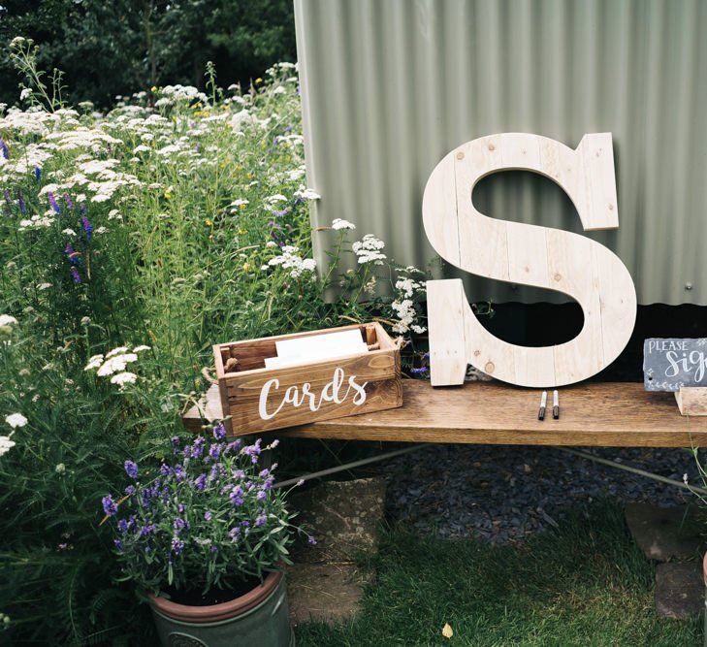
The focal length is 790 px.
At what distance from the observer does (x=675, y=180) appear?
11.5ft

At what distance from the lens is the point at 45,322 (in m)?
3.13

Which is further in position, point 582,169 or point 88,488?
point 582,169

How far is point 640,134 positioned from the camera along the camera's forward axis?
11.4ft

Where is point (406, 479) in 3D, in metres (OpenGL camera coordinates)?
(0.27, -0.80, -4.02)

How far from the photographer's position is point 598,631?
2.95 meters

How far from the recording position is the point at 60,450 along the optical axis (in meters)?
2.63

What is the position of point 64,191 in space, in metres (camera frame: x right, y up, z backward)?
(-1.22, 0.56, -3.34)

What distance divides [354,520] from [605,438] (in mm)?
1252

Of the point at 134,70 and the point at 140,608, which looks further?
the point at 134,70

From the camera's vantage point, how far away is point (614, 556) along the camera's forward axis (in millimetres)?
3307

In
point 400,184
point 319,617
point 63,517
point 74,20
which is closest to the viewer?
point 63,517

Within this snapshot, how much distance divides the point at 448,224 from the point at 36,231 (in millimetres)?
1761

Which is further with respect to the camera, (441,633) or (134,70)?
(134,70)

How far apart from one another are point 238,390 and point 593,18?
7.08 feet

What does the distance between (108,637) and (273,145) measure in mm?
3546

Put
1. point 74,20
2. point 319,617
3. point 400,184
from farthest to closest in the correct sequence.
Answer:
point 74,20 > point 400,184 > point 319,617

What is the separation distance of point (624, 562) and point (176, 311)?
85.8 inches

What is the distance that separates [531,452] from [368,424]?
57.0 inches

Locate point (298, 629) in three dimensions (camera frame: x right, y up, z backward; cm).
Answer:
(-22, -119, -308)

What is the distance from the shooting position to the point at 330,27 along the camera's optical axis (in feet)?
11.6

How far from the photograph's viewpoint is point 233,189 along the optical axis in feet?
15.2

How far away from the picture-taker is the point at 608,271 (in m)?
3.36
